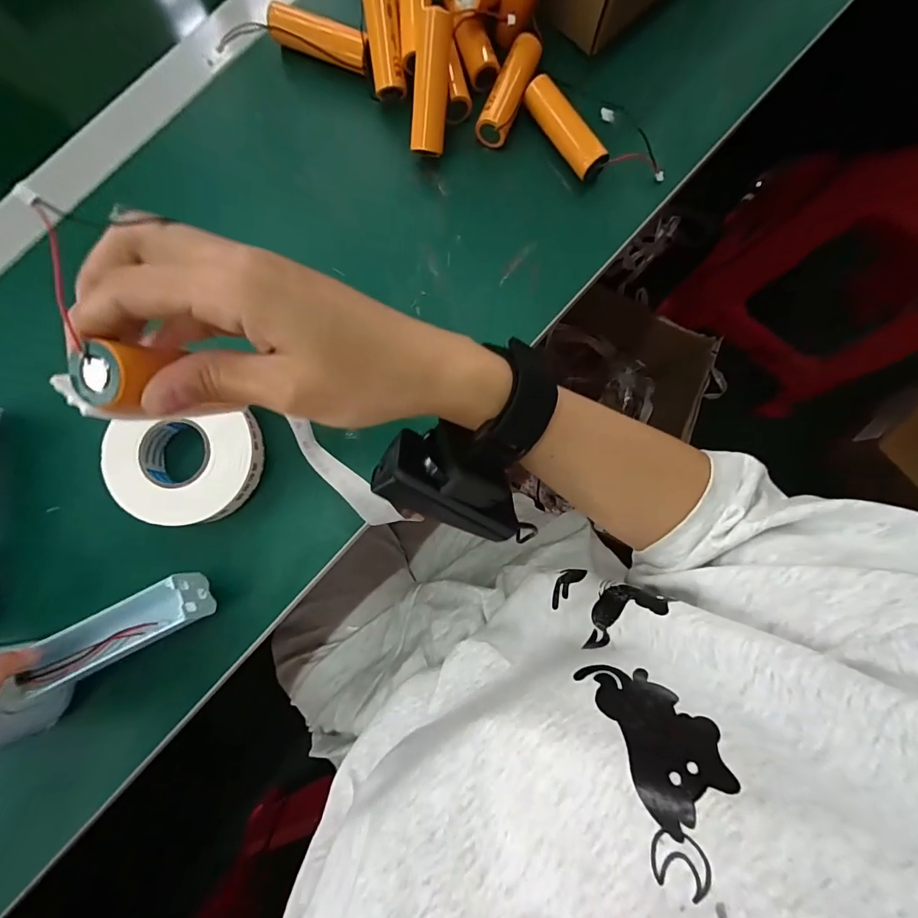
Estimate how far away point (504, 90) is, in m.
0.289
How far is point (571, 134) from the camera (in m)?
0.290
